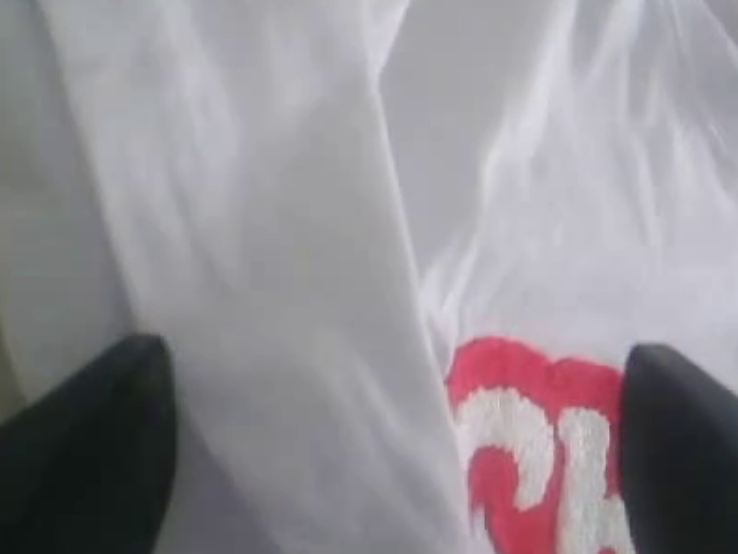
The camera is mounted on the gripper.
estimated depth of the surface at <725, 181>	265 mm.
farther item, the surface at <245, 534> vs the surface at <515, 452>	The surface at <515, 452>.
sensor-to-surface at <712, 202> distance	262 mm.
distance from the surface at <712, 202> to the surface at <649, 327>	45 mm.
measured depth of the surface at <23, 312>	142 mm.
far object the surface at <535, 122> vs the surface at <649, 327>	The surface at <649, 327>.
